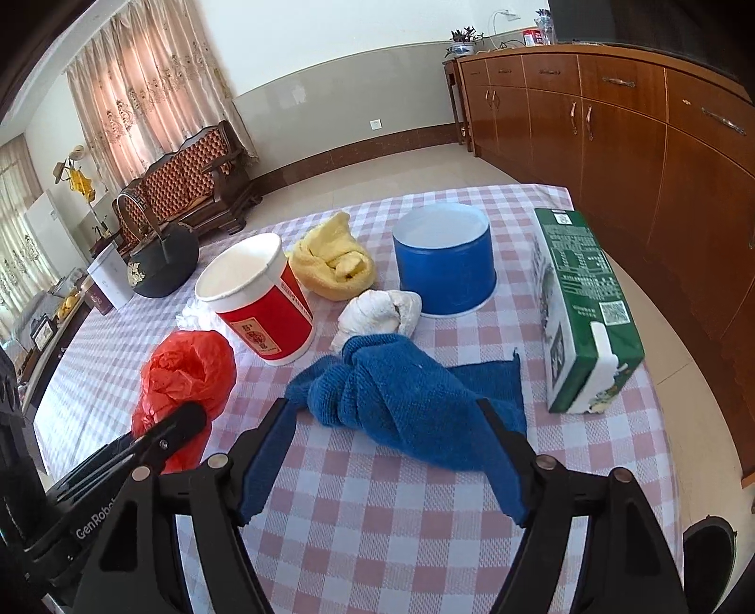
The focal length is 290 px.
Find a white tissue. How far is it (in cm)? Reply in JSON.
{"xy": [376, 312], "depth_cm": 17.3}
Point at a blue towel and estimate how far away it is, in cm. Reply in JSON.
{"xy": [383, 388], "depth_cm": 12.4}
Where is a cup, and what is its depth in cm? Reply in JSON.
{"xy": [250, 284], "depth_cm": 15.1}
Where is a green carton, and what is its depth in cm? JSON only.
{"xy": [593, 350], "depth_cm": 9.5}
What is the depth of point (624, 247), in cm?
69.9
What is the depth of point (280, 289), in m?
0.17
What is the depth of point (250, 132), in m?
1.89
